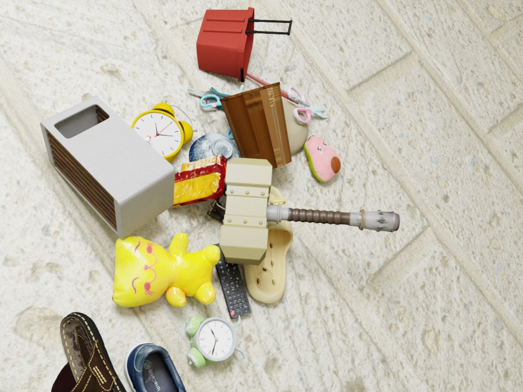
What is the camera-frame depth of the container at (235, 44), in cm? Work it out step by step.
Opposite edges: (198, 34), (290, 34)
Physical span across the line of sight ≈ 20.8 cm
Span in pixels = 290 - 198 = 92 px
Focal length ≈ 500 px
Distance = focal length × physical span / span in pixels = 500 × 20.8 / 92 = 113.0 cm
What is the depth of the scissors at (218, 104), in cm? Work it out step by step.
Opposite edges: (210, 88), (233, 139)
Physical span across the line of sight ≈ 12.7 cm
Span in pixels = √((233 - 210)² + (139 - 88)²) = 56 px
Distance = focal length × physical span / span in pixels = 500 × 12.7 / 56 = 113.4 cm
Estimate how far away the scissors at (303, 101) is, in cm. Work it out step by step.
Opposite edges: (288, 87), (327, 118)
Physical span across the line of sight ≈ 11.8 cm
Span in pixels = √((327 - 288)² + (118 - 87)²) = 50 px
Distance = focal length × physical span / span in pixels = 500 × 11.8 / 50 = 118.0 cm
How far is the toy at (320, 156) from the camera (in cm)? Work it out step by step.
Opposite edges: (304, 143), (336, 174)
Physical span across the line of sight ≈ 10.4 cm
Span in pixels = √((336 - 304)² + (174 - 143)²) = 45 px
Distance = focal length × physical span / span in pixels = 500 × 10.4 / 45 = 115.6 cm
